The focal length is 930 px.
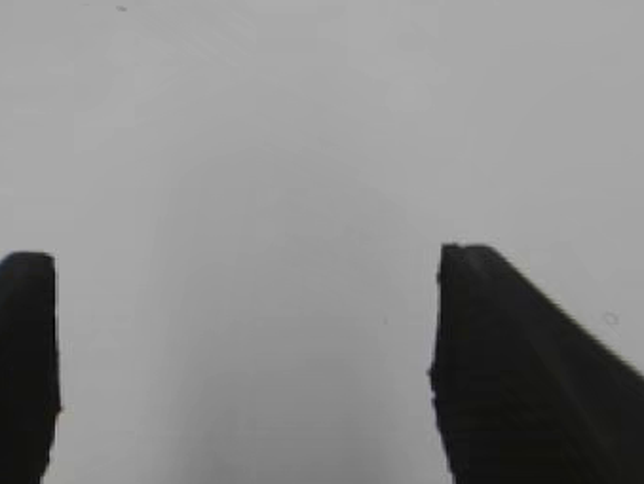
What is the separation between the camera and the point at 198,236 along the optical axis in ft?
1.265

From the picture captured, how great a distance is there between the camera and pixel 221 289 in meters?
0.375

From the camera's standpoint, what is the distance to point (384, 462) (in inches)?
13.68

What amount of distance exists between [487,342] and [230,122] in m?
0.327

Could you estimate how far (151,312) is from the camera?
0.366m

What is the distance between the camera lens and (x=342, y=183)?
40.7 cm

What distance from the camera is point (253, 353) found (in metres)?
0.362

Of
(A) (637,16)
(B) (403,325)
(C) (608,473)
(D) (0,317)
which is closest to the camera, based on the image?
(C) (608,473)

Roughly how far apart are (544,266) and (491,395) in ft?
0.990

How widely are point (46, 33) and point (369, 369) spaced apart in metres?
0.222

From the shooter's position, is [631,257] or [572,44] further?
[572,44]

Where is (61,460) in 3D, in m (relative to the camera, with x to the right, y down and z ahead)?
(-0.091, 0.076, 0.334)

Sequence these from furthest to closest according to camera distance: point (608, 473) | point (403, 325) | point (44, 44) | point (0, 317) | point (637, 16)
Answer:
point (637, 16)
point (44, 44)
point (403, 325)
point (0, 317)
point (608, 473)

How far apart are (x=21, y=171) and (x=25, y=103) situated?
3.8cm

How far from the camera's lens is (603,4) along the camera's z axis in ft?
1.575

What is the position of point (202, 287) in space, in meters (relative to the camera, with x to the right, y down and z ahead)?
(-0.048, 0.018, 0.374)

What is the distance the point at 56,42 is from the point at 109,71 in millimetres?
32

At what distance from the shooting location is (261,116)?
0.422 meters

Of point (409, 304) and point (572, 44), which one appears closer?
point (409, 304)

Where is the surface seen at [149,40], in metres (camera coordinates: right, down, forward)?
(-0.083, -0.097, 0.439)

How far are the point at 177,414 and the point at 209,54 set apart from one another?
0.177m

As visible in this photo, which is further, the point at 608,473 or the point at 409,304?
the point at 409,304

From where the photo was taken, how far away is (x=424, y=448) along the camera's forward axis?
0.352m
